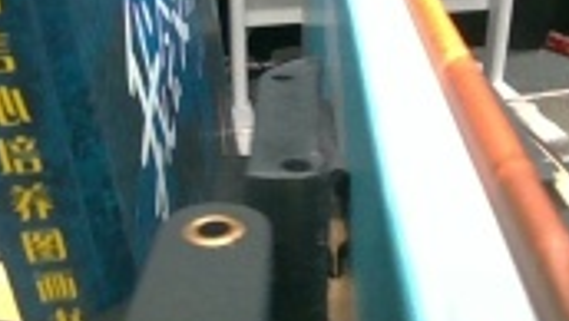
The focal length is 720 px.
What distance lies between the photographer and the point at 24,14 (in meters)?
0.051

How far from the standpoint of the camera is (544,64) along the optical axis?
2.209 metres

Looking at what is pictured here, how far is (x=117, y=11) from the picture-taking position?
3.01 inches

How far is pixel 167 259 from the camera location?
70 mm
